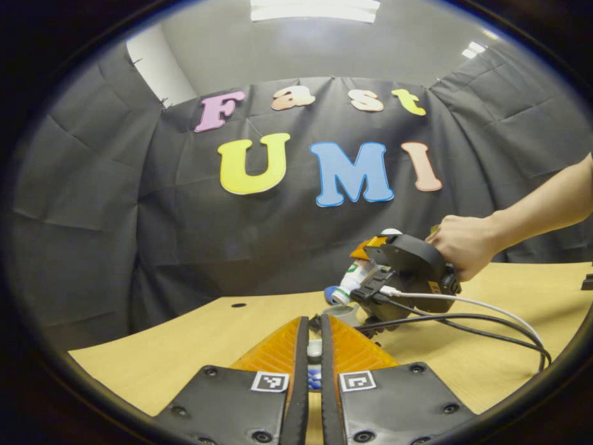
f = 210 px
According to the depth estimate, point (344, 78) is 100 centimetres from the camera.
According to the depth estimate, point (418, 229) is 80 centimetres from the camera.
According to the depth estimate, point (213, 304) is 72 centimetres from the camera.
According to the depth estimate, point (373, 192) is 83 centimetres from the camera.
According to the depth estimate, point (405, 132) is 88 centimetres from the camera.
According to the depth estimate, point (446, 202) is 80 centimetres from the camera.
